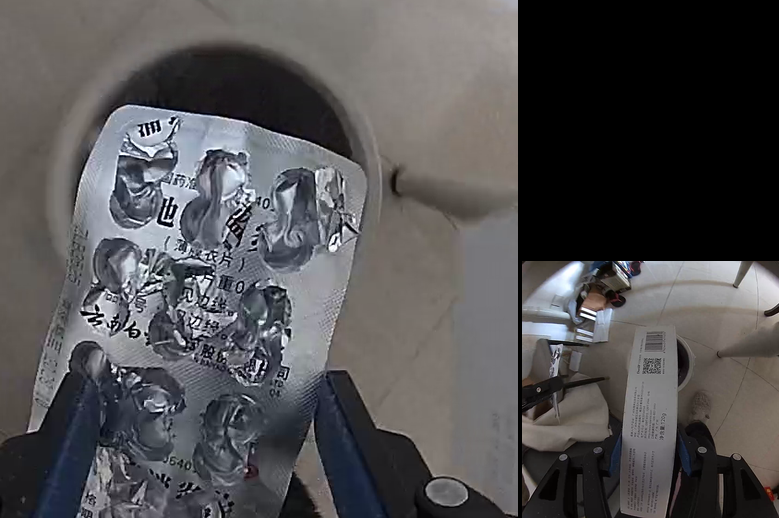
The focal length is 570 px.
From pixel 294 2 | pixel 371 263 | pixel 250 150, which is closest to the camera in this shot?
pixel 250 150

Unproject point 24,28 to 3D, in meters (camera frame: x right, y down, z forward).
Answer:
(-0.266, -0.265, 0.575)

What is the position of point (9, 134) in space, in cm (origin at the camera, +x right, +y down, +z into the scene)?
(-28.6, -14.2, 59.7)

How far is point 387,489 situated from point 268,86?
421 mm

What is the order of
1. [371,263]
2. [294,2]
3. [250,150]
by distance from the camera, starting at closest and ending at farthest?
[250,150] < [294,2] < [371,263]

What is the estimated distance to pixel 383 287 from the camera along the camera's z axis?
0.780 metres

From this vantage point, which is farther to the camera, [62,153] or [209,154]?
[62,153]

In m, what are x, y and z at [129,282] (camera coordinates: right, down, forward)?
(-0.029, 0.005, 0.124)

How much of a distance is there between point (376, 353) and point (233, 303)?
2.336 feet

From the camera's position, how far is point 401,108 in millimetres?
727

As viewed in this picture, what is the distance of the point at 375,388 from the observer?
32.02 inches

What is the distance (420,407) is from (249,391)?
0.795 m

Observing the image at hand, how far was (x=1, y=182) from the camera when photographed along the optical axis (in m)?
0.606

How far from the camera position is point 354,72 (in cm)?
69.8

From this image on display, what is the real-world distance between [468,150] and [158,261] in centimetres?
74.1

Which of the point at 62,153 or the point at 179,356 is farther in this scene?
the point at 62,153

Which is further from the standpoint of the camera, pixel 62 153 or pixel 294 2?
pixel 294 2

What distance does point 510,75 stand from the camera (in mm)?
766

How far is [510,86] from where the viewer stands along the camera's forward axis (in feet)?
2.526

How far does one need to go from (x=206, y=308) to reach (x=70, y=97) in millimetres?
562

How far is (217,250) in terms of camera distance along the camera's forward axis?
12.2 centimetres

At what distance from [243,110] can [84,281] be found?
41.4 cm

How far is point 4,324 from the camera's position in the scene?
2.102 ft
